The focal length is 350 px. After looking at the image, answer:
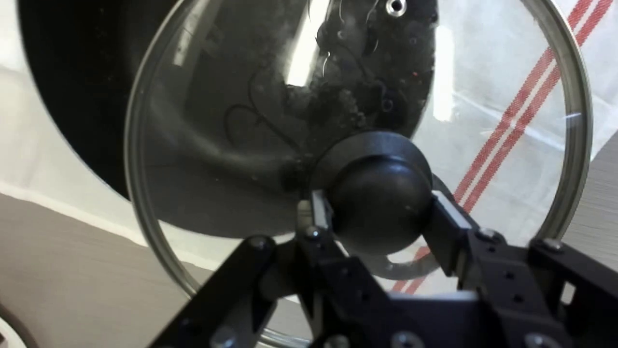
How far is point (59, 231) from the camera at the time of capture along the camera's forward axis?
392 millimetres

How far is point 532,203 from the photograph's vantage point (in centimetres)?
34.3

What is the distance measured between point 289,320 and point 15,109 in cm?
36.0

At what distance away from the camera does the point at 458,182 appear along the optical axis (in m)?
0.341

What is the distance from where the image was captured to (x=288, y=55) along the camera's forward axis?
0.618 feet

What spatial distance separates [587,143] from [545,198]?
0.546ft

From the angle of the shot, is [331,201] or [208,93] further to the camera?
[208,93]

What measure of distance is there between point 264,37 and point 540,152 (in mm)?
278

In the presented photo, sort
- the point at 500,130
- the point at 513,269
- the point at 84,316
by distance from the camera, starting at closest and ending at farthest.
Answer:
1. the point at 513,269
2. the point at 500,130
3. the point at 84,316

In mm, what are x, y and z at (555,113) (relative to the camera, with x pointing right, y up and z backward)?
(217, 55, -311)

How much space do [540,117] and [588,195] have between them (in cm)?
9.5

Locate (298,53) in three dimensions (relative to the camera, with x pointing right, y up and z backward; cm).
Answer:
(-0.5, 6.5, -18.8)

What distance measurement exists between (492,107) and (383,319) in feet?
0.952

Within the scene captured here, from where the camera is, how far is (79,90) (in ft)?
0.874

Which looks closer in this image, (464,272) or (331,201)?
(464,272)

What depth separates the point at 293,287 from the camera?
0.121 m

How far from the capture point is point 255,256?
0.113 meters

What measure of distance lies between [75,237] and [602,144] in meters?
0.537

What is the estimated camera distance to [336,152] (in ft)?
0.549

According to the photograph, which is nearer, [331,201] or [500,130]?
[331,201]

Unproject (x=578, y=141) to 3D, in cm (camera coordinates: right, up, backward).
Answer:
(15.0, 1.9, -19.8)

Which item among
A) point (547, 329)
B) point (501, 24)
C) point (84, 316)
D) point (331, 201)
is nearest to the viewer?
point (547, 329)

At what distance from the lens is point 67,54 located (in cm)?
25.6
